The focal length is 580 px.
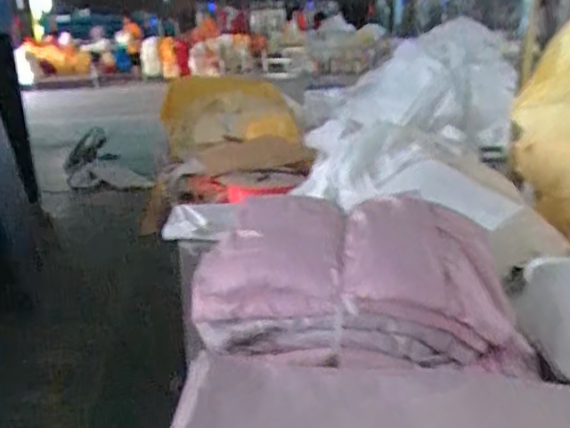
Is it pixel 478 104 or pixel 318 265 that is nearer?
pixel 318 265

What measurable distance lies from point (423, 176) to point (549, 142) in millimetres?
472

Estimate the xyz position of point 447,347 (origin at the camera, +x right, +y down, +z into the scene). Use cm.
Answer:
(24.0, 19.7, 85.2)

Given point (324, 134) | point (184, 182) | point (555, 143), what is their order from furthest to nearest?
point (324, 134), point (184, 182), point (555, 143)

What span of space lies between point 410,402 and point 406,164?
894 millimetres

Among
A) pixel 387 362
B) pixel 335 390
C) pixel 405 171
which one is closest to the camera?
pixel 335 390

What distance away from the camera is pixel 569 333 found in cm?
98.7

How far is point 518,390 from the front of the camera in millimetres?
771

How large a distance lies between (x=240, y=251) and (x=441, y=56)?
200.2cm

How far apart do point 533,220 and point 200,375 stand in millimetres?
902

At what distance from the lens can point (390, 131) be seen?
1570 millimetres

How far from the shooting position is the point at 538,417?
2.360 ft

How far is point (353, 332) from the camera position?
0.856 metres

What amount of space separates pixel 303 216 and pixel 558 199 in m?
1.026

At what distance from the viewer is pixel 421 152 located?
60.33 inches

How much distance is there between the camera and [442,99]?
265.3 cm

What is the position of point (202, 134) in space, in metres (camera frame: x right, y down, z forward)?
(-0.364, -0.352, 2.548)

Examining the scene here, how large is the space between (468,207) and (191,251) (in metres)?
0.794

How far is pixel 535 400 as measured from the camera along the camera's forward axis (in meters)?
0.747

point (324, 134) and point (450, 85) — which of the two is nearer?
point (450, 85)

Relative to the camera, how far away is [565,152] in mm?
1669

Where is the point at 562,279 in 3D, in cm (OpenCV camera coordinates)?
(51.4, 12.1, 106.7)

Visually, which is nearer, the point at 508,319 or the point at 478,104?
the point at 508,319
